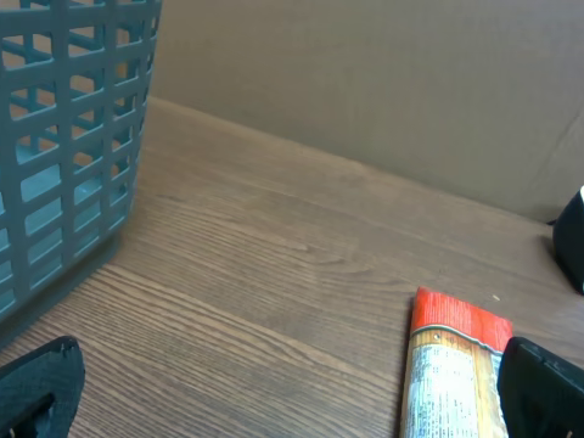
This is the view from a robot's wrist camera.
Query: Tell me how far into the scene the spot at pixel (417, 205) sits, measured from the camera. Report lengths in cm. No need to be exact.
Result: 54 cm
Query: What depth does the camera see the spot at pixel (411, 297) at in cm? No need to be exact.
Result: 38 cm
Query: Please tell me whether the spot at pixel (313, 332) or the spot at pixel (17, 88) is farther from the camera.
Result: the spot at pixel (313, 332)
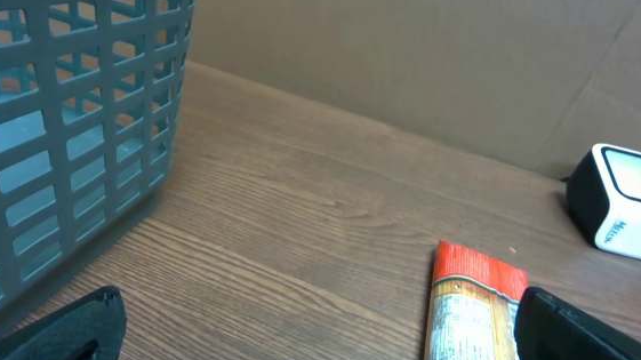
Query: Tell me how far into the scene the spot at pixel (607, 346) sits, measured from the camera. Report lengths in cm. No need to be exact.
Result: 7 cm
Query: What depth does the camera see the spot at pixel (136, 76) at in cm? No need to be exact.
Result: 23 cm
Query: Please tell me whether the spot at pixel (47, 23) or the spot at pixel (589, 301) is farther from the camera.
Result: the spot at pixel (589, 301)
